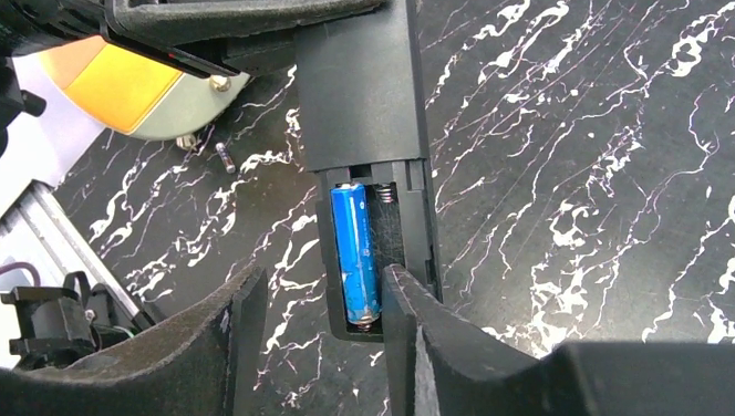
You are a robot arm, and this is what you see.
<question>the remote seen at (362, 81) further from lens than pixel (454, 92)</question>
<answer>No.</answer>
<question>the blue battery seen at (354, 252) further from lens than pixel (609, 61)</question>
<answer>No.</answer>
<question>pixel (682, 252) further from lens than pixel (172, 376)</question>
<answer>Yes.</answer>
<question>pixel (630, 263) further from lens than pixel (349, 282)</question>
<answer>Yes.</answer>
